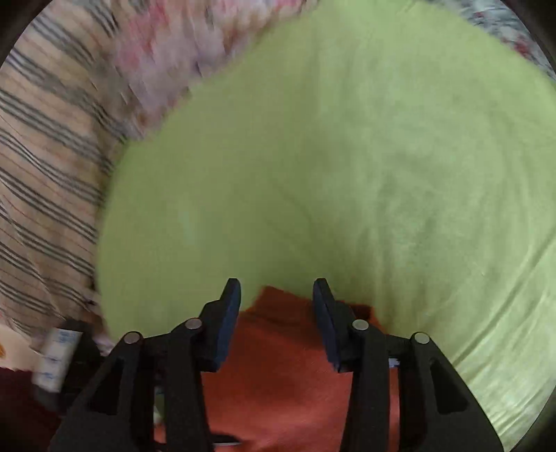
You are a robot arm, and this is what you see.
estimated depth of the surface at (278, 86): 0.175 m
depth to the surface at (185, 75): 0.288 m
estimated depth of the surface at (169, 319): 0.178 m
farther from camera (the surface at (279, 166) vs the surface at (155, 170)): The surface at (155, 170)
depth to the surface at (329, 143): 0.143 m
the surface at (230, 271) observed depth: 0.158 m
